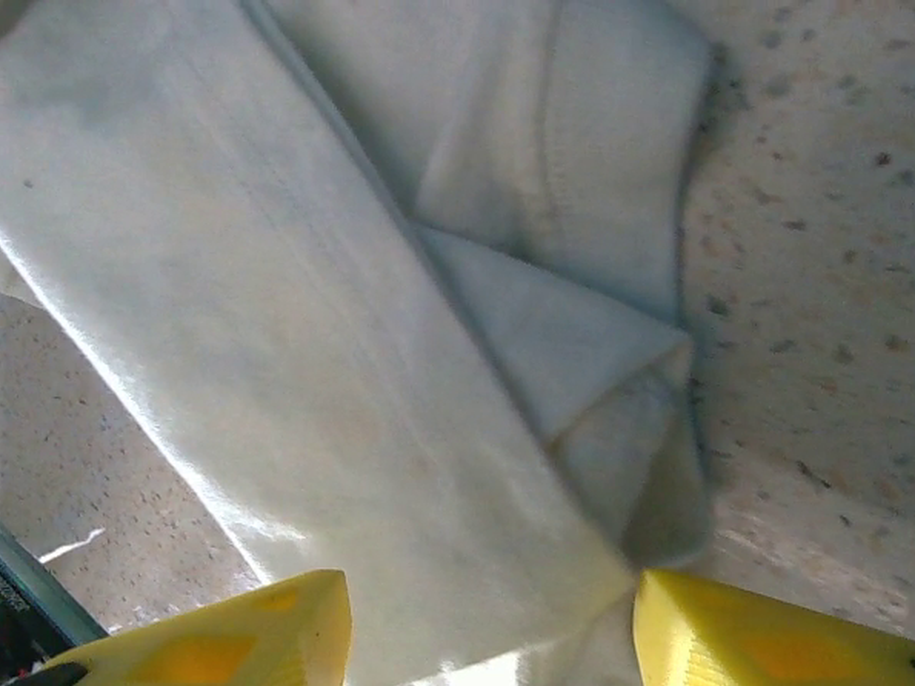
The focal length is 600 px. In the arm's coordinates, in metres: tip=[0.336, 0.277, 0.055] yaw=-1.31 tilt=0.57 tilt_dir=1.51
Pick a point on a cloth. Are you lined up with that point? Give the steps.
Cloth: pixel (354, 242)
Where the gripper would land: (534, 552)
Gap right in the image ≈ -0.037 m
Gap up in the image ≈ 0.052 m
Image right, in the arm's axes = (cos(yaw), sin(yaw)) = (cos(-1.31), sin(-1.31)) = (0.258, -0.966)
Image up, in the arm's axes = (-sin(yaw), cos(yaw)) = (0.966, 0.258)
Move = gap right × image right + gap up × image up = -0.037 × (0.258, -0.966) + 0.052 × (0.966, 0.258) = (0.041, 0.049) m
Target = tip + move = (0.336, 0.277) + (0.041, 0.049) = (0.377, 0.326) m
Length of the move = √(0.041² + 0.049²) = 0.064 m
Lined up (within 0.02 m)? 0.064 ≥ 0.02, so no
